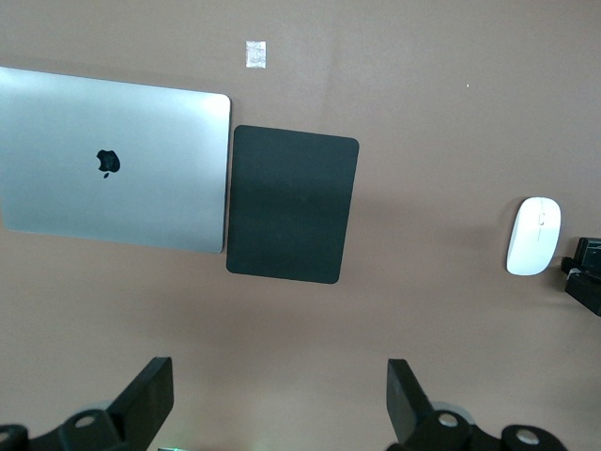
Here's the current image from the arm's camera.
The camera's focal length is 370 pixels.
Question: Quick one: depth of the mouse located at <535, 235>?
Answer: ~0.48m

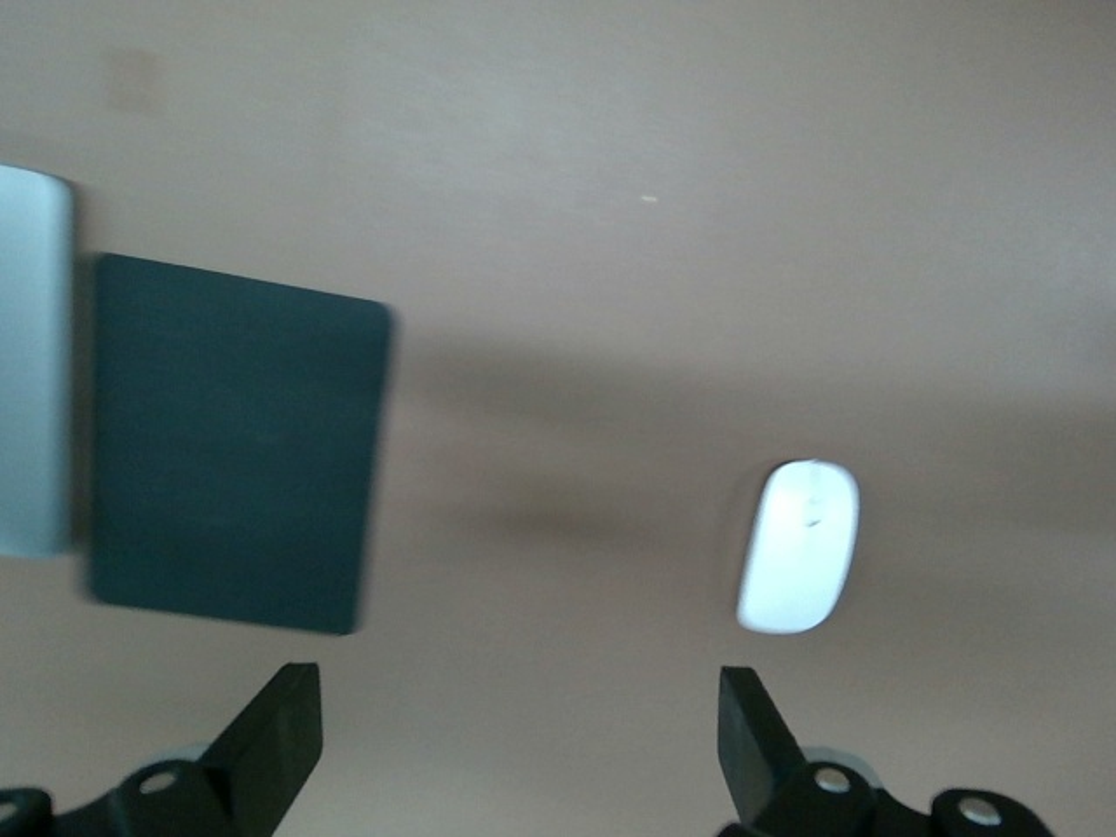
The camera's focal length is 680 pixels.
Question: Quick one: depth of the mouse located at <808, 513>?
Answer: ~0.39m

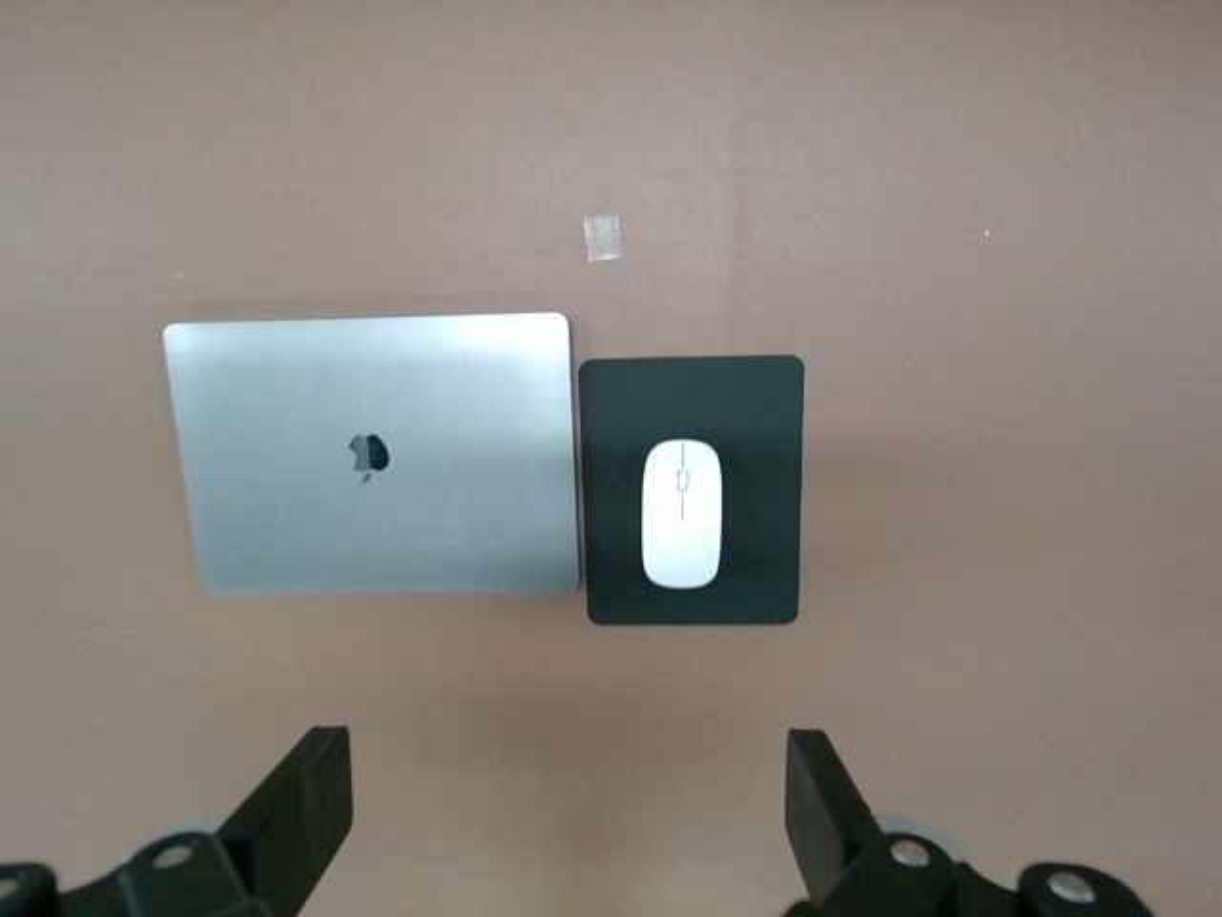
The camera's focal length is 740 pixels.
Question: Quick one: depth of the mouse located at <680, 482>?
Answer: ~0.54m

